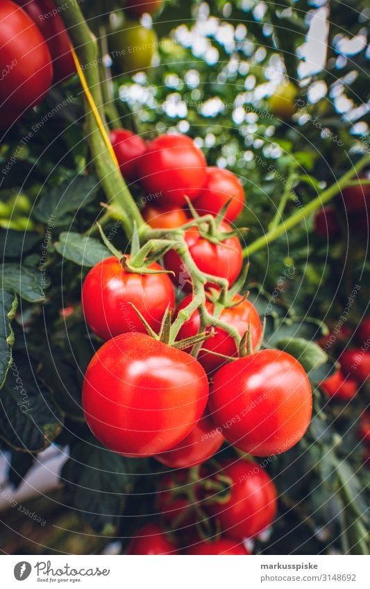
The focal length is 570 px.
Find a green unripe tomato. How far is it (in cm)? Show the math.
Location: (130, 44)
Edges: (118, 12), (140, 70)
Apparent span = sqrt((140 - 118)**2 + (70 - 12)**2) = 62 px
Actual span ~ 6.4 cm
Distance = focal length * actual span / apparent span = 570 * 6.4 / 62 = 58.8 cm
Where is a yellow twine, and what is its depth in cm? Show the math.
Location: (93, 107)
Edges: (71, 46), (116, 166)
Apparent span = sqrt((116 - 71)**2 + (166 - 46)**2) = 128 px
Actual span ~ 8.9 cm
Distance = focal length * actual span / apparent span = 570 * 8.9 / 128 = 39.6 cm
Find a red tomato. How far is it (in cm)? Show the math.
Location: (143, 395)
Edges: (83, 393), (207, 398)
Apparent span = sqrt((207 - 83)**2 + (398 - 393)**2) = 124 px
Actual span ~ 7.0 cm
Distance = focal length * actual span / apparent span = 570 * 7.0 / 124 = 32.2 cm
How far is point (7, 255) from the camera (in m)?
0.419
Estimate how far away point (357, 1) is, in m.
0.585
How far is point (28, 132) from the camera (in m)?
0.503
